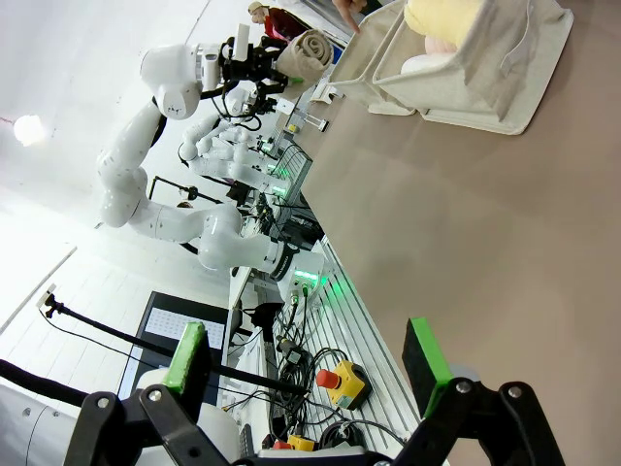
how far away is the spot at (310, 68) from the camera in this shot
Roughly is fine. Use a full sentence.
The spot at (310, 68) has a depth from the camera of 64 centimeters.
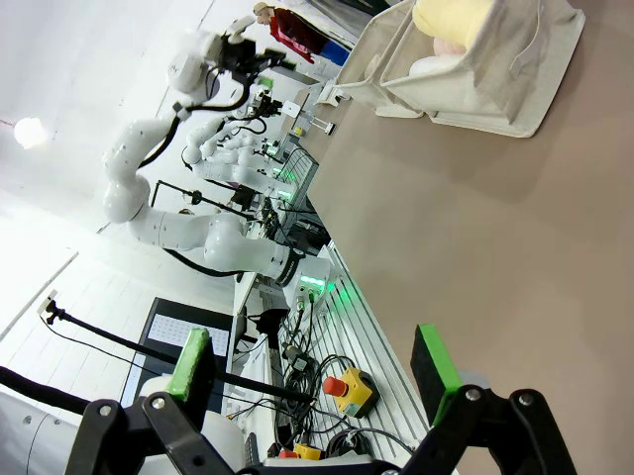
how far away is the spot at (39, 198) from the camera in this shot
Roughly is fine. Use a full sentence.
The spot at (39, 198) has a depth from the camera of 383 centimeters.
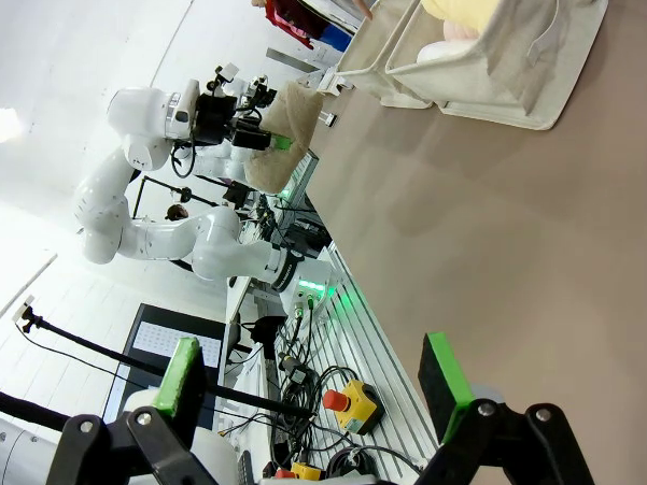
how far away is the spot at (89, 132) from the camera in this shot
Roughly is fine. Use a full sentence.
The spot at (89, 132) has a depth from the camera of 412 centimeters.
